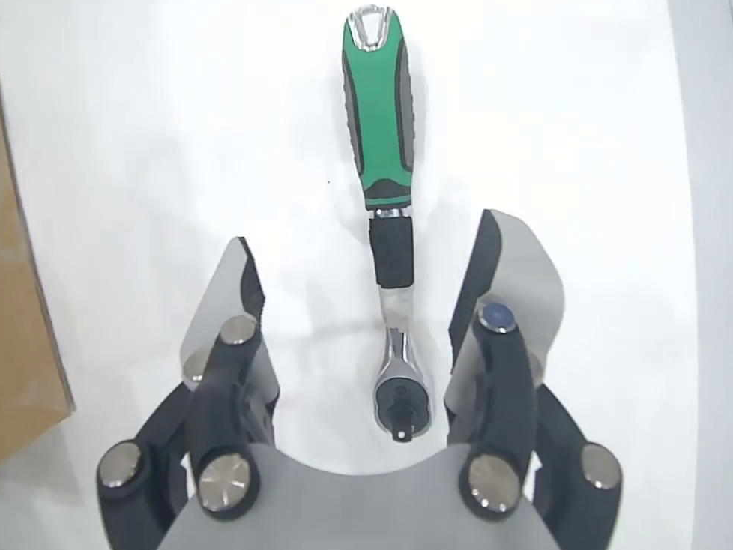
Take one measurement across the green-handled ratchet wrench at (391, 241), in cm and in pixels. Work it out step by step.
Actual size ≈ 19.0 cm
Edge pixels: (370, 5), (409, 441)
Size in the image = √((409 - 370)² + (441 - 5)²) = 438 px
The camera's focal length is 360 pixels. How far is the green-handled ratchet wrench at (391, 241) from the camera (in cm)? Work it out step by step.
Depth = focal length · actual size / size in the image = 360 · 19.0 / 438 = 15.6 cm
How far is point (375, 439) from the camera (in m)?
0.206
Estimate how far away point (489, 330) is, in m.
0.080
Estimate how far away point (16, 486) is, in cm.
27.0
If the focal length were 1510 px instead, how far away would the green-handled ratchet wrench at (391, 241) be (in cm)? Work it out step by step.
Depth = focal length · actual size / size in the image = 1510 · 19.0 / 438 = 65.5 cm
